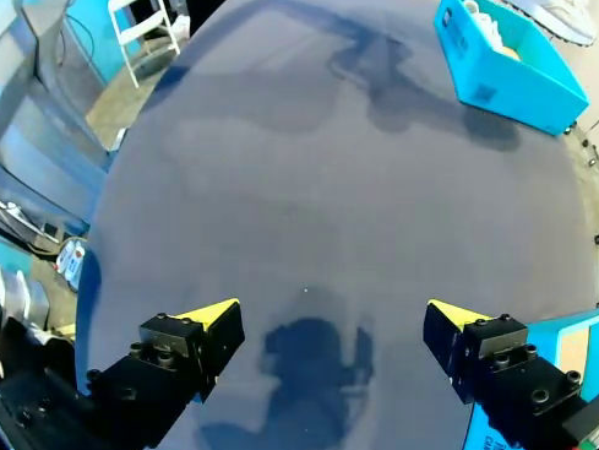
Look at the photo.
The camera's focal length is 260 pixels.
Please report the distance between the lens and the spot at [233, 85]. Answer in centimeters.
42.2 cm
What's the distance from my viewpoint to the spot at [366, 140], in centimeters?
36.4 cm
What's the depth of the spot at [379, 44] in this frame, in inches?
17.5 in
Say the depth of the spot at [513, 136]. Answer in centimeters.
35.3 cm
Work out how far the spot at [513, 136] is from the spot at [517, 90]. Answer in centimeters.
9.8 cm
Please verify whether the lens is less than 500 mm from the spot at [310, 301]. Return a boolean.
true
